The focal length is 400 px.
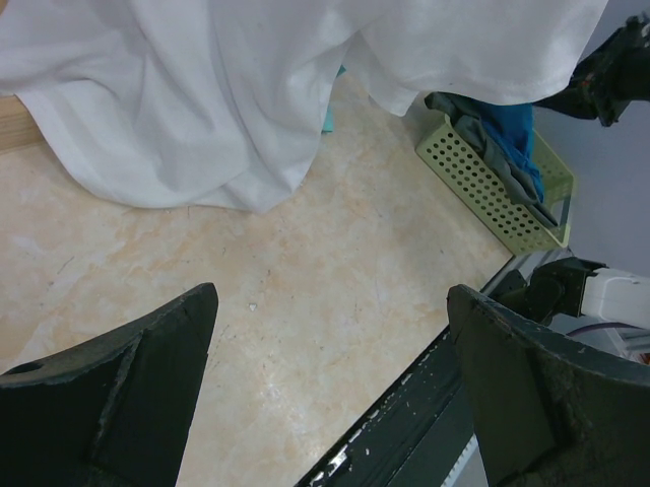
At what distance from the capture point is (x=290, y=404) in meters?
0.399

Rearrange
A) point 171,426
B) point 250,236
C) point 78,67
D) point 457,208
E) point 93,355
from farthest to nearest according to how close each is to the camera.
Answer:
point 457,208, point 250,236, point 78,67, point 171,426, point 93,355

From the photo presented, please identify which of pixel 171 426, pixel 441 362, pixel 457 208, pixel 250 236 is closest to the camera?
pixel 171 426

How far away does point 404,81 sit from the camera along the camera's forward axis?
11.83 inches

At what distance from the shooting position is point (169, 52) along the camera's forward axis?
0.331 meters

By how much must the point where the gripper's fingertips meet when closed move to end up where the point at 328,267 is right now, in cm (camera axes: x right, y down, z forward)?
(-0.3, 0.9, 33.3)

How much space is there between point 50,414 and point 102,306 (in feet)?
1.040

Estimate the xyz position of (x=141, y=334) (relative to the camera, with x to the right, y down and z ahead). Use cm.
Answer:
(-4.6, 2.2, 9.6)

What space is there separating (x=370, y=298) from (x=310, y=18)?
329 mm

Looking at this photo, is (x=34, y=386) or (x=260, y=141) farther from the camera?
(x=260, y=141)

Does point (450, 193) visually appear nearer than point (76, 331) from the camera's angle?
No

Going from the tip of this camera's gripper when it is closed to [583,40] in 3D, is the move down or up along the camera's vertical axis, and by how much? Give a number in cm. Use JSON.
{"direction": "up", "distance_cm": 14.7}

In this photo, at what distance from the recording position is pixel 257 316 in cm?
41.3

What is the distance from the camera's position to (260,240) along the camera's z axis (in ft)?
1.460

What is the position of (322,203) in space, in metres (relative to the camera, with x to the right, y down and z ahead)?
(-0.010, -0.053, 0.512)

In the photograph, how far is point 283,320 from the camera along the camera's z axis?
1.402 feet

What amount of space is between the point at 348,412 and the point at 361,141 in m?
0.375

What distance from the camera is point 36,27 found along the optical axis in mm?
349

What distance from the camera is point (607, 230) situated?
0.772 meters

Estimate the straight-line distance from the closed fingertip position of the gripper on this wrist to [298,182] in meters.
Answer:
0.267

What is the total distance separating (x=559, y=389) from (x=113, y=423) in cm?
9.0

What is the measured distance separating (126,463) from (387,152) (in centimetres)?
58.0

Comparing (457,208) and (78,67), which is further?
(457,208)

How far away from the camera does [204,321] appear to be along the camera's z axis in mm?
137

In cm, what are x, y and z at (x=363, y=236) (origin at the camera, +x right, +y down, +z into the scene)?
(4.4, -1.0, 52.9)

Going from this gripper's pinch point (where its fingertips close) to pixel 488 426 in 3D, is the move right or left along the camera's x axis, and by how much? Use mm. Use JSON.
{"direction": "right", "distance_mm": 44}

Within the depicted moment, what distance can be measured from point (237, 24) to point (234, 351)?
293 mm
